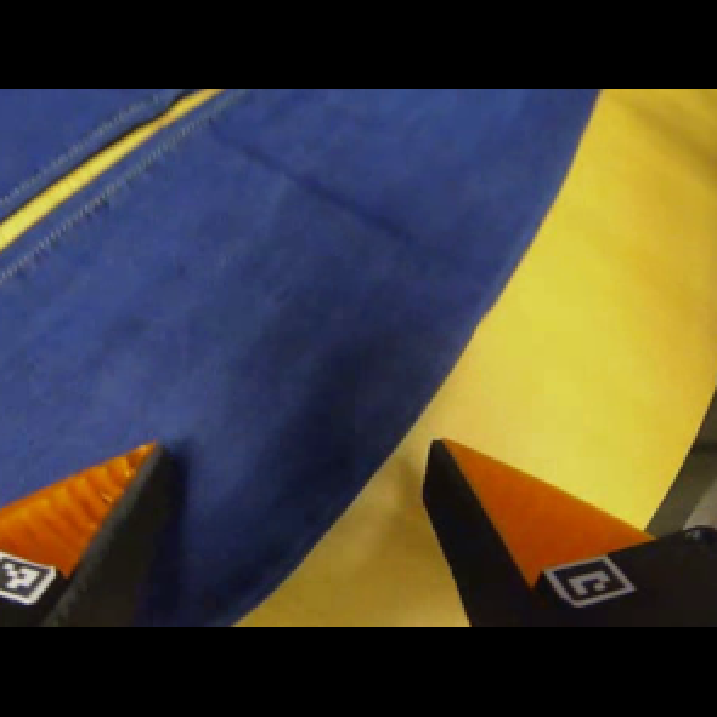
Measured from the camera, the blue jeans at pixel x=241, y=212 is 20.8 cm away.
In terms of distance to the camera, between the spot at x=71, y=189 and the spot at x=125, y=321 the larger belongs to the spot at x=71, y=189.
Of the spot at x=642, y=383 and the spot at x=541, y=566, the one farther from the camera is the spot at x=642, y=383.
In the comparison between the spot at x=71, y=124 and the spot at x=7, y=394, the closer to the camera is the spot at x=7, y=394.
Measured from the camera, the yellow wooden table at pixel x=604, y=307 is 22.0 cm away.
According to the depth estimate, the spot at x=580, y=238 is 23.3 cm from the camera.
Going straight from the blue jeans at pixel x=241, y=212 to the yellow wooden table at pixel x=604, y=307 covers 17.7 cm.
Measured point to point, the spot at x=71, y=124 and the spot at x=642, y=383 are 33.9 cm apart.
